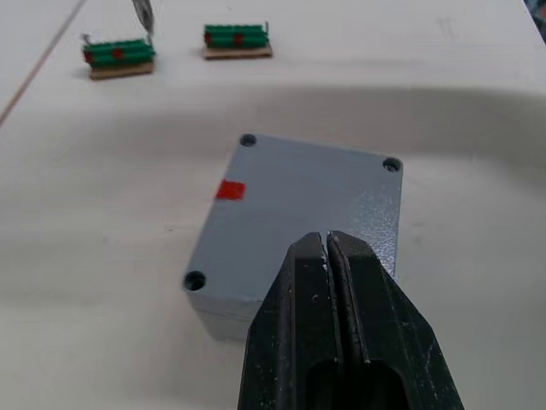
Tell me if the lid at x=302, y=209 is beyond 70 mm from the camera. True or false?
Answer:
True
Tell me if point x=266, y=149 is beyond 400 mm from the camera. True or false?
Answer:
False
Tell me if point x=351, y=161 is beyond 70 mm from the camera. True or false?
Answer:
True
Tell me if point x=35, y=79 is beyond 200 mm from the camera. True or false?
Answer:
True
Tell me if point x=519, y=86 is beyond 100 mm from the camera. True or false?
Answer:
True
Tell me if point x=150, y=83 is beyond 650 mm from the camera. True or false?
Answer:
False
